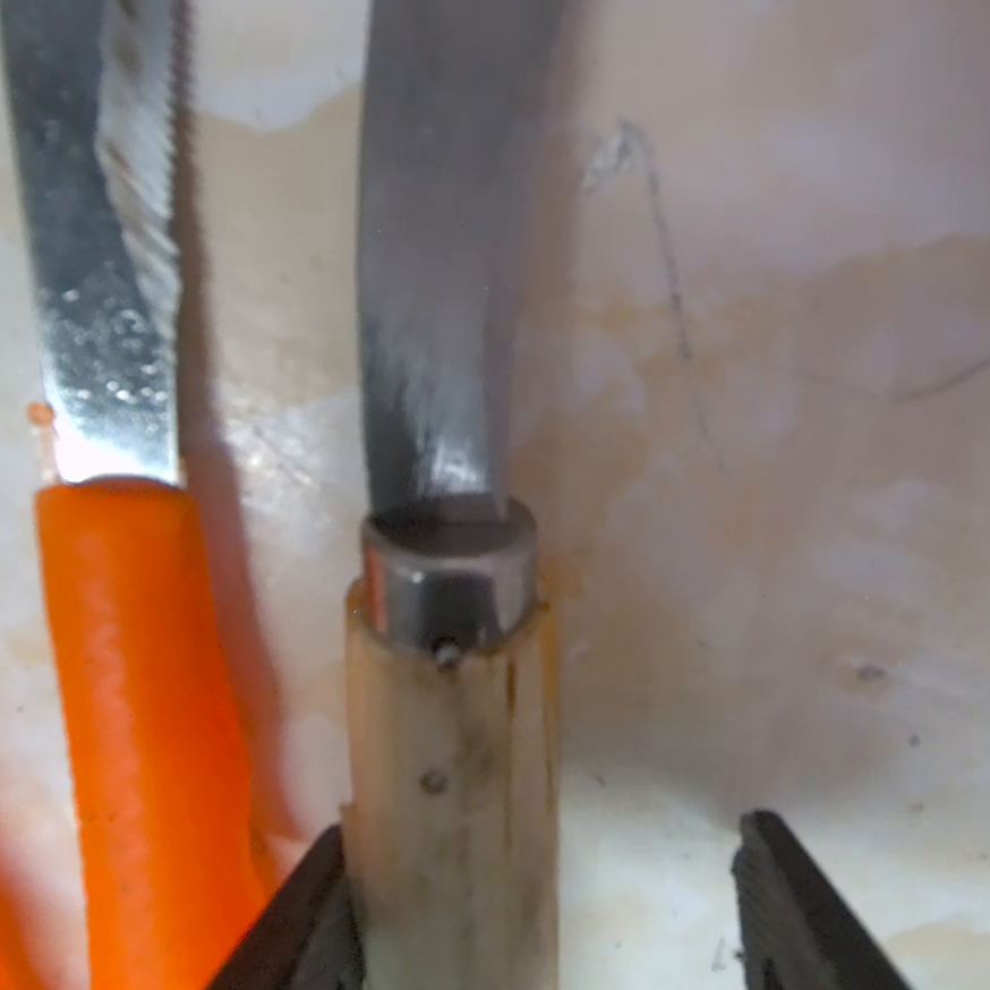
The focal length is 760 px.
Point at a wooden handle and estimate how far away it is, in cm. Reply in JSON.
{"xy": [455, 728], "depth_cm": 7.1}
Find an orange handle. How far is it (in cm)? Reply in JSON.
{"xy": [176, 885], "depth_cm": 9.0}
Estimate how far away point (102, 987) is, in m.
0.093
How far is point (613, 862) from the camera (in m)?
0.102
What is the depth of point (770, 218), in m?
0.074
